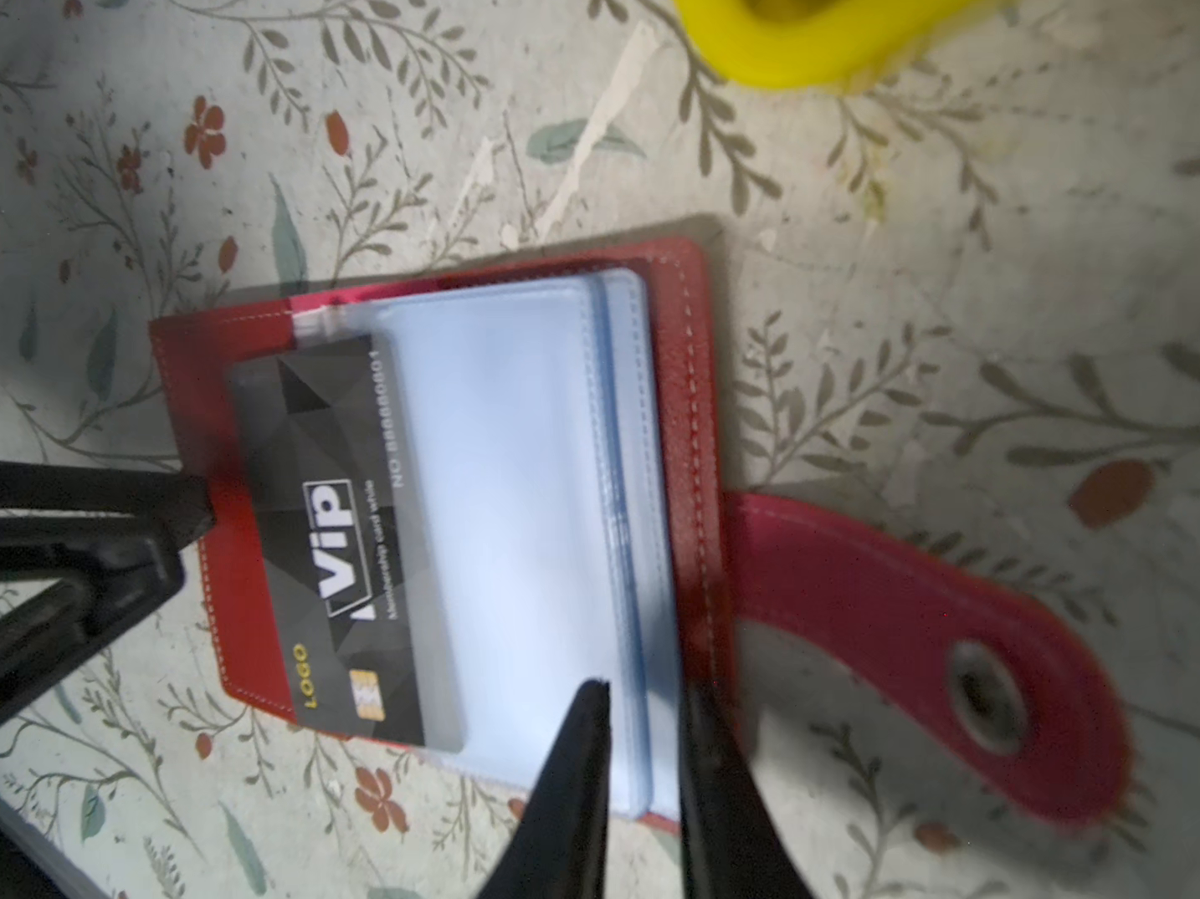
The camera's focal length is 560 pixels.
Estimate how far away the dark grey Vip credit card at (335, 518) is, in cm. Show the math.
True size ≈ 8.0 cm
Edges: (300, 350), (382, 739)
Apparent size = sqrt((382 - 300)^2 + (739 - 350)^2) = 398 px
Depth = focal length * true size / apparent size = 560 * 8.0 / 398 = 11.3 cm
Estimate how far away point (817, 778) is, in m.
0.10
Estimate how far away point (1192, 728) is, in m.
0.08
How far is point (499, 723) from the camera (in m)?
0.11
